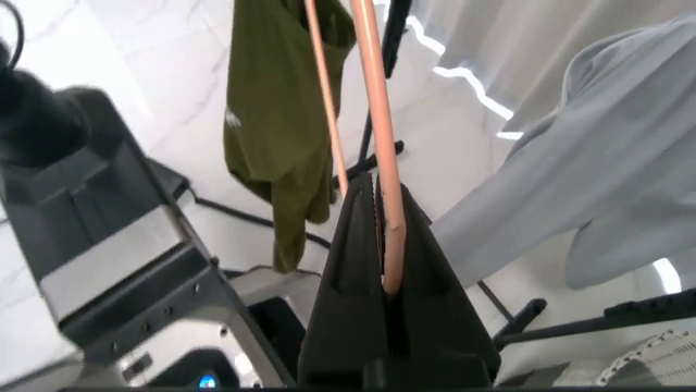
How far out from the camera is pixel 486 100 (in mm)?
1485

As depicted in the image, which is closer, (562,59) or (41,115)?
(41,115)

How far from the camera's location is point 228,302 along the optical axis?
1.202 ft

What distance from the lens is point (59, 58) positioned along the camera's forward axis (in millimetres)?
1320

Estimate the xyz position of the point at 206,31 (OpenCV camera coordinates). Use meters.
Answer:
(-0.593, -0.692, 1.476)

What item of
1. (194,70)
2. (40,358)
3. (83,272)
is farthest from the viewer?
(194,70)

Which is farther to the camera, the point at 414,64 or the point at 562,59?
the point at 414,64

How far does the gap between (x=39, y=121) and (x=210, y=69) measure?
1147 mm

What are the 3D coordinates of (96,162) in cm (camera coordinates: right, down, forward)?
(-28.4, -3.6, 39.4)

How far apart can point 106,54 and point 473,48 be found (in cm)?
146.7

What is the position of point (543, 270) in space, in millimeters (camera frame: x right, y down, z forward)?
(664, 255, 1179)

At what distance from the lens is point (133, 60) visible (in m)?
1.361

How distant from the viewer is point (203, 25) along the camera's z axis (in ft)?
4.877

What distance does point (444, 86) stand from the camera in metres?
1.518

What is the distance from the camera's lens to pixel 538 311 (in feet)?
3.580

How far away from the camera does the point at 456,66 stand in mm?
1534

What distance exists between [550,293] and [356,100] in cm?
99.1

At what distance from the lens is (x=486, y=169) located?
1345 mm

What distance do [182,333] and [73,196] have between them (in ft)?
0.646

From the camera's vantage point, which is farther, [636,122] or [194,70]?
[194,70]

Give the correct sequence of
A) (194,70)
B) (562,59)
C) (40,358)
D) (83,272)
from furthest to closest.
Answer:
(194,70)
(562,59)
(40,358)
(83,272)

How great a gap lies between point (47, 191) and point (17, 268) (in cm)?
88.9

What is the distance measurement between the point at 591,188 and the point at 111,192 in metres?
0.596
